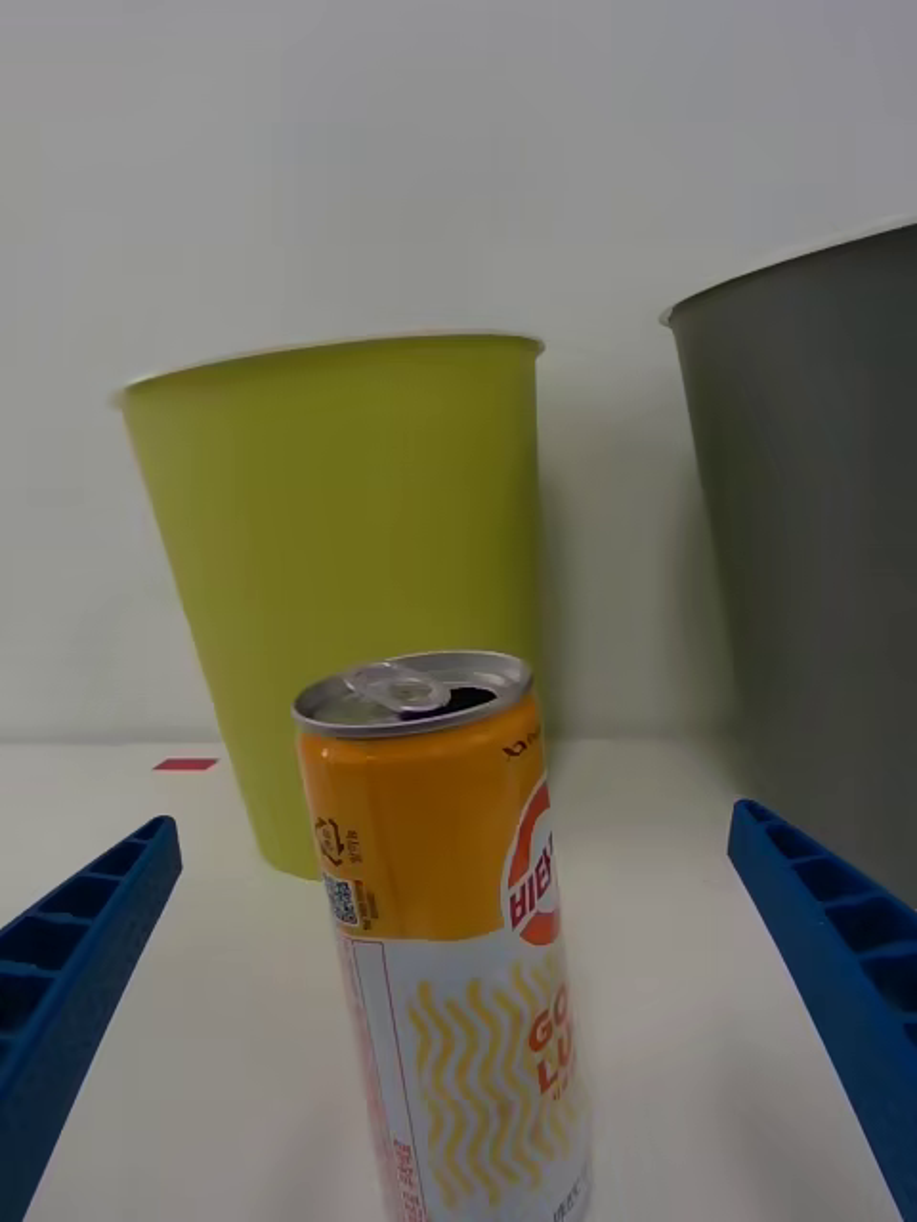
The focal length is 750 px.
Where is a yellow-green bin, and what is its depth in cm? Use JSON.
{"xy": [291, 520], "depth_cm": 28.7}
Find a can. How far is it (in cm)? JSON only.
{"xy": [430, 821], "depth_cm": 14.1}
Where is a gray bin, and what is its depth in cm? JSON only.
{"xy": [803, 409], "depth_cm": 24.0}
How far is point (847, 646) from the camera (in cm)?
25.6
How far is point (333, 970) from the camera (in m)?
0.280
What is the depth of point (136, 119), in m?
0.454
